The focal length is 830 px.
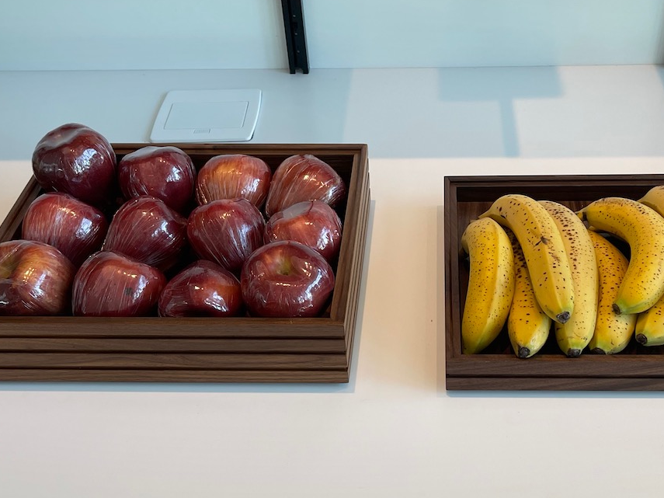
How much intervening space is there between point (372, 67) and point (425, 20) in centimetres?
14

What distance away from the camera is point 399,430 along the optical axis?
2.81ft

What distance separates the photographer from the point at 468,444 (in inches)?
32.7

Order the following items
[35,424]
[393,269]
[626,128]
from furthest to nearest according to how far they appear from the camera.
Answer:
[626,128] > [393,269] > [35,424]

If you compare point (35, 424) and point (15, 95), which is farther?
point (15, 95)

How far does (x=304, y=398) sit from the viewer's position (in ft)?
2.96

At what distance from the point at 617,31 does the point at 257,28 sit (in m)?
0.69

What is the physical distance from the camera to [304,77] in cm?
163

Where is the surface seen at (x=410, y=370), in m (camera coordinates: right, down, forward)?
(0.09, 0.14, 0.92)

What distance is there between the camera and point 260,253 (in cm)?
88

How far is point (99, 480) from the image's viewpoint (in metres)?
0.84

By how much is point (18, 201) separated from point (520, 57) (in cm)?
99

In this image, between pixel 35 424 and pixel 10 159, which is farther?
pixel 10 159

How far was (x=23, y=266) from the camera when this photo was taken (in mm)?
912

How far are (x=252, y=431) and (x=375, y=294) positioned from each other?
0.25 m

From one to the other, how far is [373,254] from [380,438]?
311mm

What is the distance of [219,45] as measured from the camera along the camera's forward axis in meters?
1.66

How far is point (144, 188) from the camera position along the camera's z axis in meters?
1.04

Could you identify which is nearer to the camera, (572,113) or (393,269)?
(393,269)

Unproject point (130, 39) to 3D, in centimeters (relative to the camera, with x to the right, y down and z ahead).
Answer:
(-39, -41, 167)

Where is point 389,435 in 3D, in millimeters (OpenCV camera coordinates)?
(60, 193, 851)

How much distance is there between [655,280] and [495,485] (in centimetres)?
29

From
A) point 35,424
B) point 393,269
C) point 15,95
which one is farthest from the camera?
point 15,95
